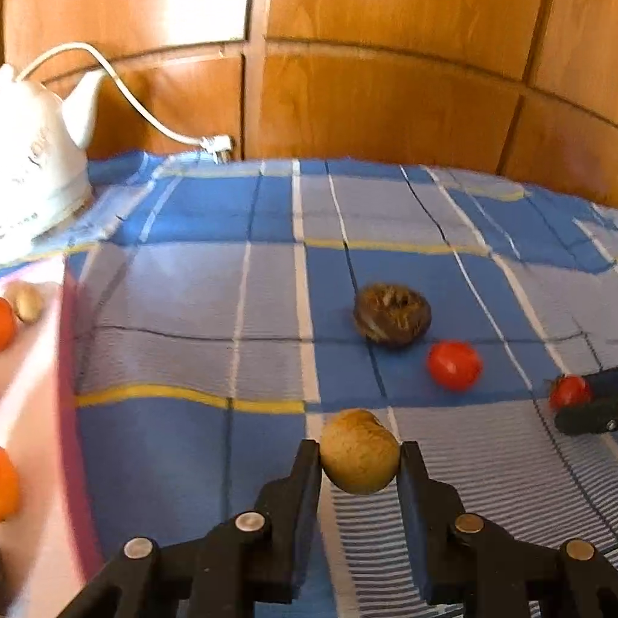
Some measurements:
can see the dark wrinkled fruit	Yes
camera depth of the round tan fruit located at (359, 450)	0.106 m
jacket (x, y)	Not in the image
